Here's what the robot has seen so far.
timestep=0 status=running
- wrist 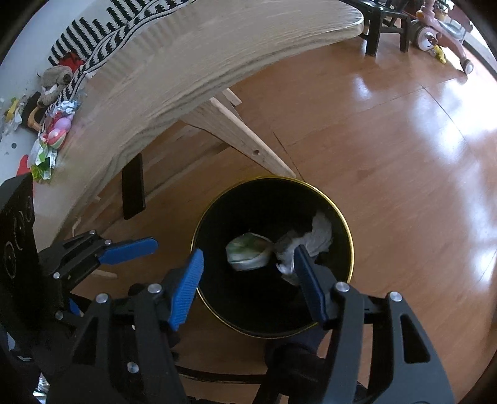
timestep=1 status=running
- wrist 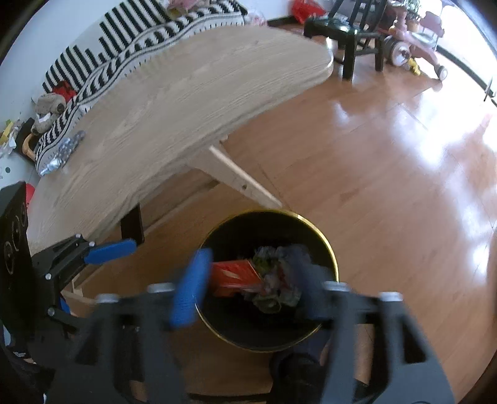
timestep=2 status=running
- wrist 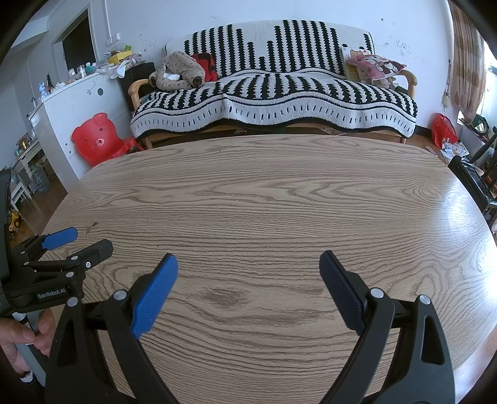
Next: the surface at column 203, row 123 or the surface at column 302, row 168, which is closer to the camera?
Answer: The surface at column 302, row 168
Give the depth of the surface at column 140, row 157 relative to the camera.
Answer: 46.7 centimeters
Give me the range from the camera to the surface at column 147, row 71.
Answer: 112.7 centimeters
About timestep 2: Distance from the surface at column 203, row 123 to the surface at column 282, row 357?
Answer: 96.5 centimeters
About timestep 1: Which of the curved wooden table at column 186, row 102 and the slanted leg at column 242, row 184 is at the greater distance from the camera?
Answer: The slanted leg
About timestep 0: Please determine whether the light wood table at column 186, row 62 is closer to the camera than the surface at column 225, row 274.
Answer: Yes
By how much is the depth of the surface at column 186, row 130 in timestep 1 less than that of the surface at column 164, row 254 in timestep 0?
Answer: 42.7 centimeters
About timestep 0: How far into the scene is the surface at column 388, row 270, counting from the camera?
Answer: 41.2 centimeters
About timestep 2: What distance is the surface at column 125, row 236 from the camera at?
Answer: 26.8 centimeters
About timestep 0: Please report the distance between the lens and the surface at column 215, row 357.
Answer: 47.5 centimeters
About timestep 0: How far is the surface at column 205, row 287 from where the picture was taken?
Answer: 28.9 centimeters
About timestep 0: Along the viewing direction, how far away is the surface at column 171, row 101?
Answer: 12.5 centimeters
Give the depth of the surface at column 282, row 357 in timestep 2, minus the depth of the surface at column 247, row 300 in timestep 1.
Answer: -33.2 centimeters
